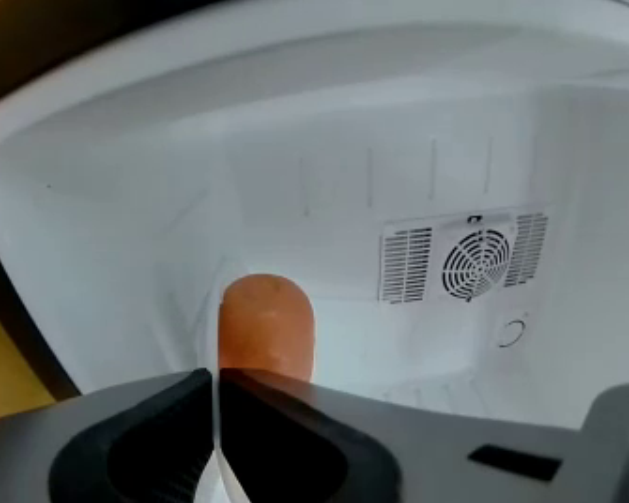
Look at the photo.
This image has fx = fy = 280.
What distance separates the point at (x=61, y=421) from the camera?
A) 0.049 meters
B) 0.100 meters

A

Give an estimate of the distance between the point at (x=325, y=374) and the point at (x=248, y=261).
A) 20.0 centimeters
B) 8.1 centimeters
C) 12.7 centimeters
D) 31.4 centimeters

A

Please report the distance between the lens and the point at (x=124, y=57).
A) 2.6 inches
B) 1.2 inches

B

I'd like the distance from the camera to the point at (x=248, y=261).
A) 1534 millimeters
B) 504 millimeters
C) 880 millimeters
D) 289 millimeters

D

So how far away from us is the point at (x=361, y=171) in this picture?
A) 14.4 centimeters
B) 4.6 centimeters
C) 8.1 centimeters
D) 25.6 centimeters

D

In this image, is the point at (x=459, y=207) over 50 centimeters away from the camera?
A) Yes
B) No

B

